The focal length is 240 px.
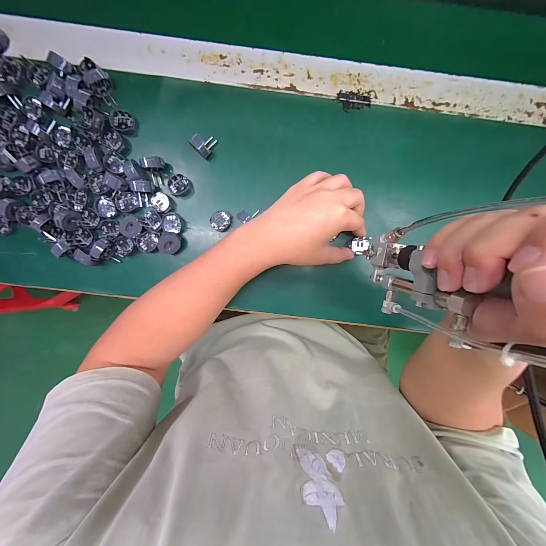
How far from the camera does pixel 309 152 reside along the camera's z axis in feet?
1.086

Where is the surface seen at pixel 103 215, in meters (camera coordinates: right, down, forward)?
(-0.224, -0.076, 0.321)

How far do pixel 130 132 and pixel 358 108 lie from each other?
30.2 centimetres

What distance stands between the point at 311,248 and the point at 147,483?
0.825 ft

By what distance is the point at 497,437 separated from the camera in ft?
0.857

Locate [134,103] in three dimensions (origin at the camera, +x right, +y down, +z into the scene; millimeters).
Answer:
(-182, -222, 316)

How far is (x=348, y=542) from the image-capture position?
169mm

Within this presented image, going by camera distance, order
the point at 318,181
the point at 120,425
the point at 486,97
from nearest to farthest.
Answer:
the point at 120,425 → the point at 318,181 → the point at 486,97

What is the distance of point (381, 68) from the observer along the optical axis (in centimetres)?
31.4

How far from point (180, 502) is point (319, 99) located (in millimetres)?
441

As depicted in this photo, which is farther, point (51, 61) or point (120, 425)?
point (51, 61)

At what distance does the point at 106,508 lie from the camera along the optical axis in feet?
0.574

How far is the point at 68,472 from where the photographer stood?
186 mm

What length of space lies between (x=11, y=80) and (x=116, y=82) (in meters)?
0.127

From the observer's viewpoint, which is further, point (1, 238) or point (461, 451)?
point (1, 238)

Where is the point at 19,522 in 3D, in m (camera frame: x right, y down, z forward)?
(-0.166, 0.164, 0.158)

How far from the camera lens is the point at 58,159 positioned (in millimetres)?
312

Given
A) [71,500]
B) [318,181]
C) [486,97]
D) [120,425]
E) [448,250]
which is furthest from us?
[486,97]

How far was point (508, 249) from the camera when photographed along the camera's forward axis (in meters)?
0.122

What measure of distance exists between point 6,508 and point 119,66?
0.450 m

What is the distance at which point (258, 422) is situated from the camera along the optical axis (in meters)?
0.254

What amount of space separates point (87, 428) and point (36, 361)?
4.667 ft

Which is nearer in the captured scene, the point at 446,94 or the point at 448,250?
the point at 448,250
